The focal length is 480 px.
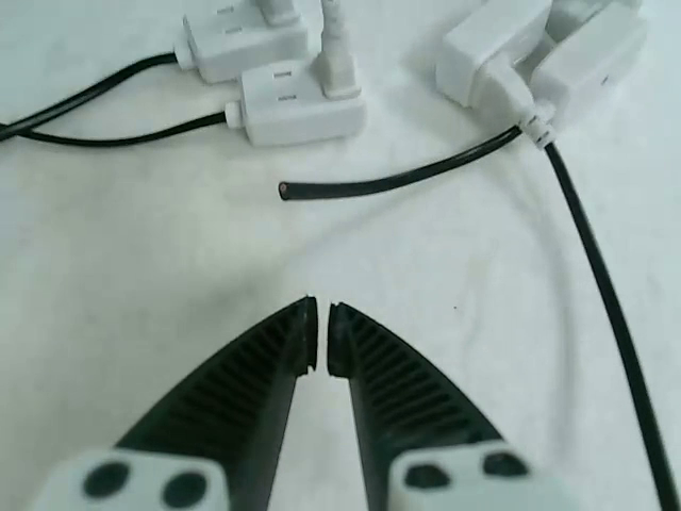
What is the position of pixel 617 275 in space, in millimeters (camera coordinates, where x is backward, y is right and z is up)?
(-178, 104, -10)

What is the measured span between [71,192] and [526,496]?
0.636 feet

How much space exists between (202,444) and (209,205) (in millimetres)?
124

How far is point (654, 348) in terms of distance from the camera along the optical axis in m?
0.168

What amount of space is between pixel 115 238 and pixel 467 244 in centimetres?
13.6

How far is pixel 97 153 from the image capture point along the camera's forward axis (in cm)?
20.4

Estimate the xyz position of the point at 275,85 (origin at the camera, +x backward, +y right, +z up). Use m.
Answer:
(-0.203, -0.025, 0.068)

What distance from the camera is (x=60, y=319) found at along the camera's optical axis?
0.177 m

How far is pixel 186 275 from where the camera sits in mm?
183

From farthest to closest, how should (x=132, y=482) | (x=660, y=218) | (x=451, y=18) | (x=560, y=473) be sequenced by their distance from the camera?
(x=451, y=18) > (x=660, y=218) > (x=560, y=473) > (x=132, y=482)

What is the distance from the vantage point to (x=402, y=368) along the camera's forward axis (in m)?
0.107

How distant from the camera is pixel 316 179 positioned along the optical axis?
0.196 m

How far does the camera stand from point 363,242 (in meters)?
0.186

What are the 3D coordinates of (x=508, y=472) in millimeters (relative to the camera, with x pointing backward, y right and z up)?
(-75, 27, -35)

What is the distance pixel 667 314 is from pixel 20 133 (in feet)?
0.866

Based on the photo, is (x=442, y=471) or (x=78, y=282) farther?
(x=78, y=282)

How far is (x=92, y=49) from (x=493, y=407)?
228 millimetres

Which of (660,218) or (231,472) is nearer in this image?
(231,472)

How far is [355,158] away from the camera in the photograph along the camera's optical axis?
0.653 feet

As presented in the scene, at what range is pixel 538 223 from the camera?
0.187 meters

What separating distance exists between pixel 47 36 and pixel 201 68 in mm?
84

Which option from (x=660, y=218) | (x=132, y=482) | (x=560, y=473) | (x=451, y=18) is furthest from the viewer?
(x=451, y=18)

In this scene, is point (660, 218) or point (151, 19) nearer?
point (660, 218)
